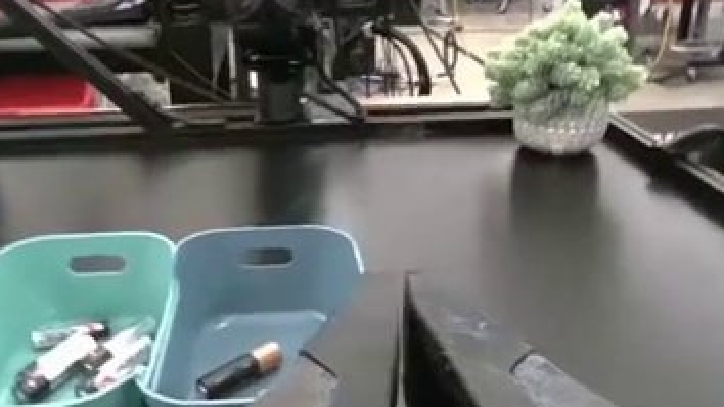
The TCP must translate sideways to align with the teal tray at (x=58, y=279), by 7.7 inches left.
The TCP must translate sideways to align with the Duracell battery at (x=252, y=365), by 2.1 inches left.
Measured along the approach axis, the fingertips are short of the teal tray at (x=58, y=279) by 12.0 inches.
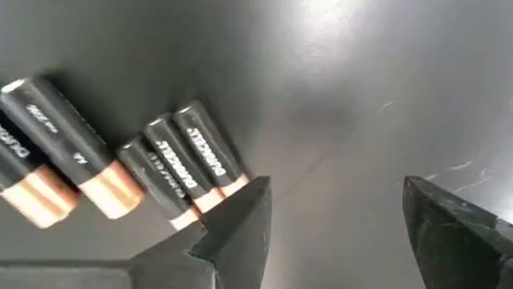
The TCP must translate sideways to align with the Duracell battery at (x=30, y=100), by 3.5 inches left.
